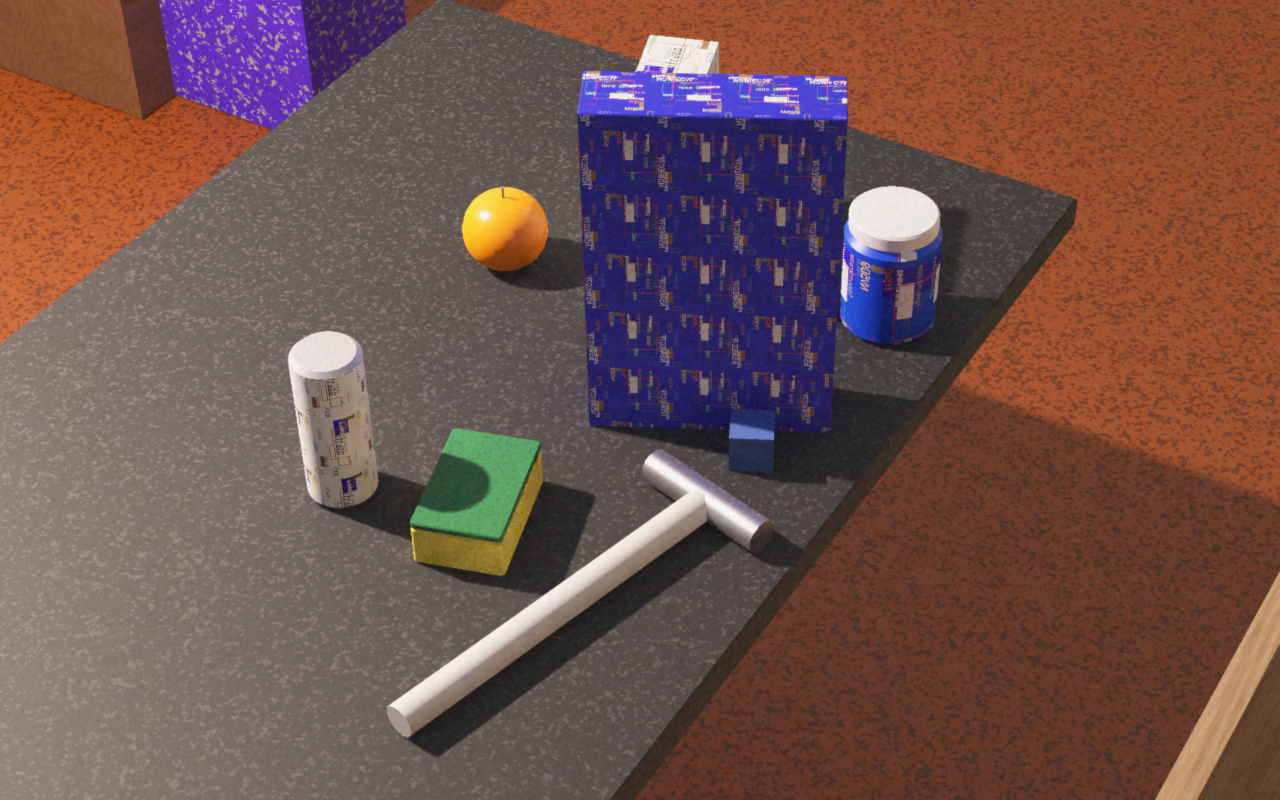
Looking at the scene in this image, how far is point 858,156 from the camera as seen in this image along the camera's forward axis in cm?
201.4

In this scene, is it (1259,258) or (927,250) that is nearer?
(927,250)

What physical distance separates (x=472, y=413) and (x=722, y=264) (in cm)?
25.3

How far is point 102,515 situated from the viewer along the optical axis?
1678mm

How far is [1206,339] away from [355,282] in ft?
4.507

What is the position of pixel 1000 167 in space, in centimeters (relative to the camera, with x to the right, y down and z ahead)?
(50.6, -32.7, 315.9)

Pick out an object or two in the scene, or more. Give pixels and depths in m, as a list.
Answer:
- sponge (477, 502): 1.624 m
- can (334, 419): 1.617 m

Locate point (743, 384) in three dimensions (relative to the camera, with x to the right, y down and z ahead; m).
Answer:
(0.079, -0.012, 1.708)

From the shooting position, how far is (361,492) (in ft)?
5.484

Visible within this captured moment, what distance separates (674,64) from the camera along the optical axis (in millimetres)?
1829

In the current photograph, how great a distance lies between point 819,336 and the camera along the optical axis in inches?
65.85

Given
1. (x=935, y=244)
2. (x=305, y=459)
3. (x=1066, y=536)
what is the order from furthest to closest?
(x=1066, y=536) > (x=935, y=244) > (x=305, y=459)

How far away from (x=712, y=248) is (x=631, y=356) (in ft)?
0.394

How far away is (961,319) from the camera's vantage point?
72.36 inches

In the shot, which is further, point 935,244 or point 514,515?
point 935,244

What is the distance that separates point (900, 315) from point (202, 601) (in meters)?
0.589

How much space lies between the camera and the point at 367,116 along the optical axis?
207.4 centimetres

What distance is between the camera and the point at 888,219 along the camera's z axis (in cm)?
176.0
